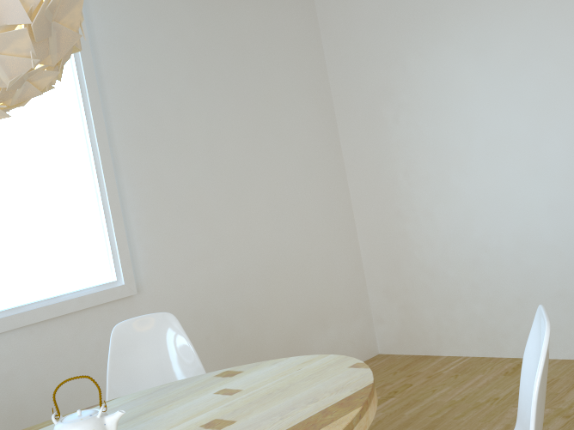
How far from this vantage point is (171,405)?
236 cm

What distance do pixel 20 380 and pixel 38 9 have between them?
7.85ft

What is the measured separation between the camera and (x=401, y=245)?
202 inches

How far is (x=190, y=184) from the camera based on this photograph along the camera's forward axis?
4.36 metres

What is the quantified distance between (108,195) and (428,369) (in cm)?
227

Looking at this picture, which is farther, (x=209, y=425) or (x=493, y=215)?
(x=493, y=215)

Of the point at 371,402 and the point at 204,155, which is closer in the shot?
the point at 371,402

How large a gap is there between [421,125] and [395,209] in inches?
24.1

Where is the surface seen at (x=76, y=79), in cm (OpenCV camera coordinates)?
(-107, -69, 391)

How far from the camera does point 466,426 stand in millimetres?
3691

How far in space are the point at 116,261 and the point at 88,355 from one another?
1.59ft

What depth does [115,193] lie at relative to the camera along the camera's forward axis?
13.0 ft

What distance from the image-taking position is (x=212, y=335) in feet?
14.4

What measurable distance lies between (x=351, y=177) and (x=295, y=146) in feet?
1.79

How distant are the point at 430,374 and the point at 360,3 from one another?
2455mm

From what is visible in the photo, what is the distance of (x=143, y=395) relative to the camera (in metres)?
2.55

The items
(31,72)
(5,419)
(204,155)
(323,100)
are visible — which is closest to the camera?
(31,72)

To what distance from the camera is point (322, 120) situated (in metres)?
5.23

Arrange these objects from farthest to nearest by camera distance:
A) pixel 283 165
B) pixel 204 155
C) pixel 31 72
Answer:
pixel 283 165 > pixel 204 155 > pixel 31 72

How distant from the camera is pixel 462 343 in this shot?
4913mm

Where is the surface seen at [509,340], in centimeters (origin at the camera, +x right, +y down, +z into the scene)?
(138, 78, 467)

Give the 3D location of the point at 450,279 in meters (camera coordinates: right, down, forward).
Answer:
(1.06, 0.42, 4.90)

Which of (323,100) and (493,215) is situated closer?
(493,215)
